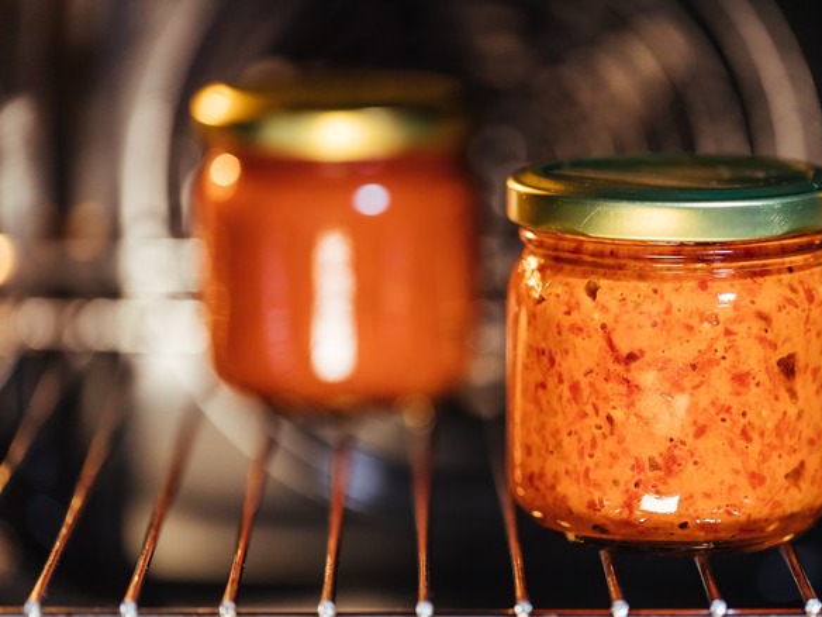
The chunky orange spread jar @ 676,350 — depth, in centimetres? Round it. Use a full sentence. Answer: The chunky orange spread jar @ 676,350 has a depth from the camera of 45 centimetres.
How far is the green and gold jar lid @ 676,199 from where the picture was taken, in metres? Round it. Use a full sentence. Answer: Seen from the camera, the green and gold jar lid @ 676,199 lies at a depth of 0.44 metres.
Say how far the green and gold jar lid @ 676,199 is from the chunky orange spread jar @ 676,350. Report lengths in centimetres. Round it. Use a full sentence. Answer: The actual distance between the green and gold jar lid @ 676,199 and the chunky orange spread jar @ 676,350 is close to 3 centimetres.
